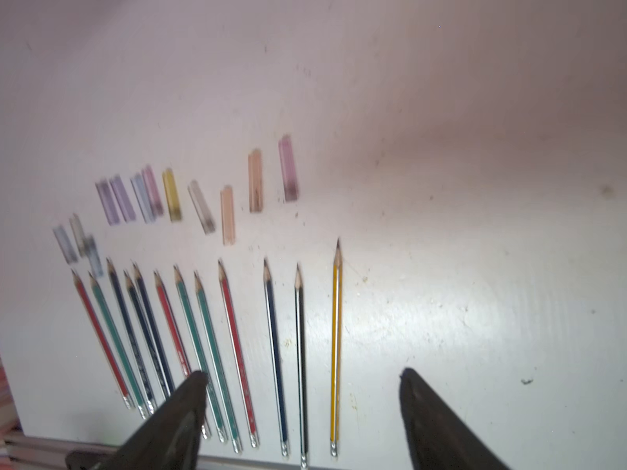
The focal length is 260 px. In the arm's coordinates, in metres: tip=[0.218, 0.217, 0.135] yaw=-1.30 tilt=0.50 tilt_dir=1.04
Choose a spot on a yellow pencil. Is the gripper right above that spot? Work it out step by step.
Yellow pencil: pixel (336, 260)
Where the gripper would land: (362, 283)
Gap right in the image: about -0.021 m
Gap up in the image: about 0.016 m
Image right, in the arm's axes = (cos(yaw), sin(yaw)) = (cos(-1.30), sin(-1.30)) = (0.267, -0.964)
Image up, in the arm's axes = (-sin(yaw), cos(yaw)) = (0.964, 0.267)
Move = gap right * image right + gap up * image up = -0.021 * (0.267, -0.964) + 0.016 * (0.964, 0.267) = (0.010, 0.025) m
Target = tip + move = (0.218, 0.217) + (0.010, 0.025) = (0.228, 0.242) m
Length of the move = sqrt(0.010^2 + 0.025^2) = 0.027 m
Lined up (within 0.02 m)? 0.027 >= 0.02, so no
